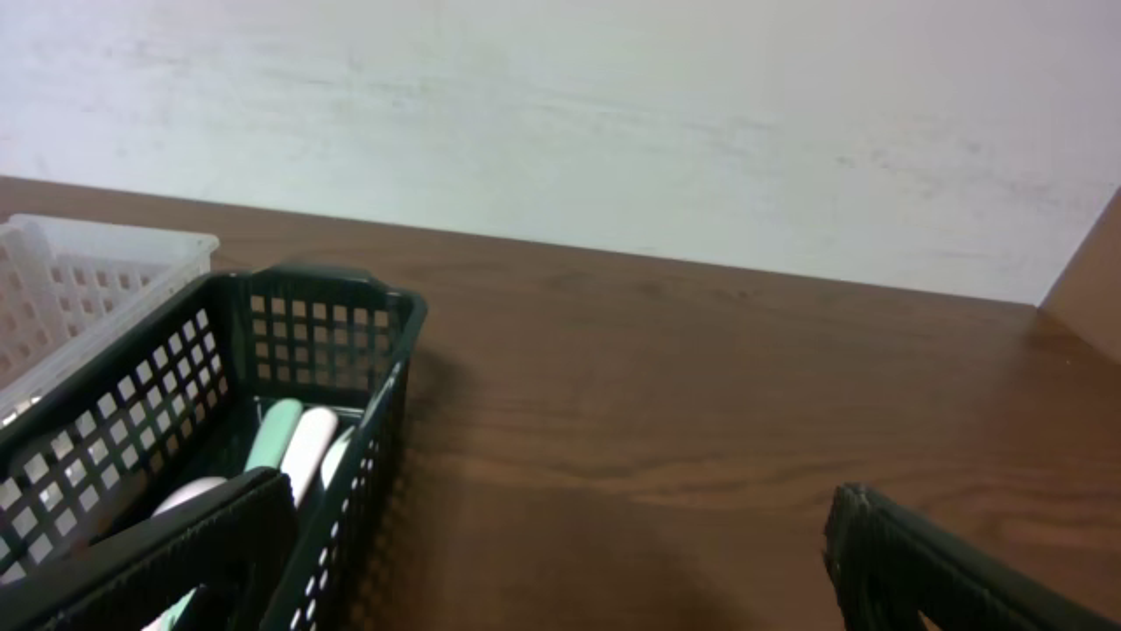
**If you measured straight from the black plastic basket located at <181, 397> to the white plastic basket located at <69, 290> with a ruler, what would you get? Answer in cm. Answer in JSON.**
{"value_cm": 12.2}

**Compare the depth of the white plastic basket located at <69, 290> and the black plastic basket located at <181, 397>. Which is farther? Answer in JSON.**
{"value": "white plastic basket"}

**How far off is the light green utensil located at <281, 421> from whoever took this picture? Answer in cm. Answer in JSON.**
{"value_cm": 32.7}

